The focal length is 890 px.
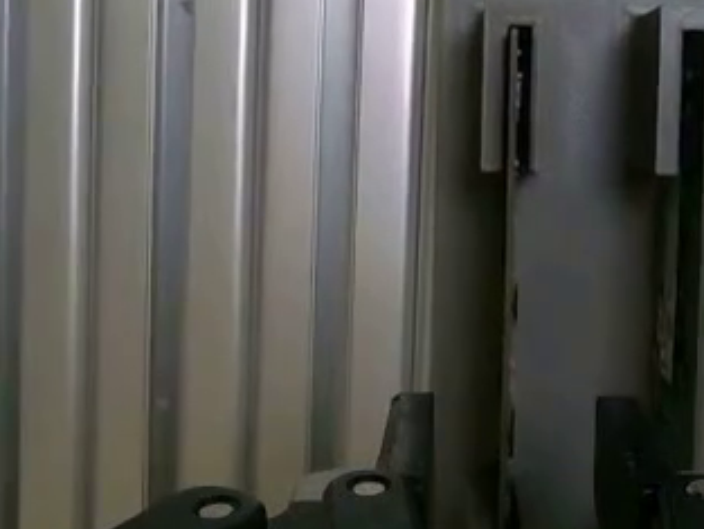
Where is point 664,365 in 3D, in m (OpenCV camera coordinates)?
(0.070, 0.023, 0.196)

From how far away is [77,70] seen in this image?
219 millimetres

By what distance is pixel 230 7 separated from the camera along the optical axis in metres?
0.213

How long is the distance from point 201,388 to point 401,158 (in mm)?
75

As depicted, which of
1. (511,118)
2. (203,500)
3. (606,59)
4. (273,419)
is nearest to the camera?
(203,500)

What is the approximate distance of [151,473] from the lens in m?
0.232

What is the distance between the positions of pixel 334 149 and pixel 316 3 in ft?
0.117

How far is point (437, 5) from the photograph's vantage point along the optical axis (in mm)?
206

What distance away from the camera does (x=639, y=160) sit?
0.197 meters

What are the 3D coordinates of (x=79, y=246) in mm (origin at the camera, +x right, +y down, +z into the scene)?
(-66, -5, 225)

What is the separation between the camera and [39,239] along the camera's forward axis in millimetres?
226

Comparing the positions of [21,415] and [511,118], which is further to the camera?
[21,415]

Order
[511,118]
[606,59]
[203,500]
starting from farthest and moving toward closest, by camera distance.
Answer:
[606,59] > [511,118] > [203,500]

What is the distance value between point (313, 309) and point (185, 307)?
0.032 m

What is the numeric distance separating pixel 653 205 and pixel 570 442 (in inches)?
2.33

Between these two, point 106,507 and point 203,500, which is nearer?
point 203,500

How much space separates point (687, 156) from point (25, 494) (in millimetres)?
179

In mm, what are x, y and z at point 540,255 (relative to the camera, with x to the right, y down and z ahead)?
(44, -2, 206)

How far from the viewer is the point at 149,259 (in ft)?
0.737

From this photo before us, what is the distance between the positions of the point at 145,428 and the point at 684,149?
0.145 metres

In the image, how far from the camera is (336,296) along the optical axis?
0.221 metres

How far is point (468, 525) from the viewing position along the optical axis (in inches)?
8.55

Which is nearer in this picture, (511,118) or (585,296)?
(511,118)
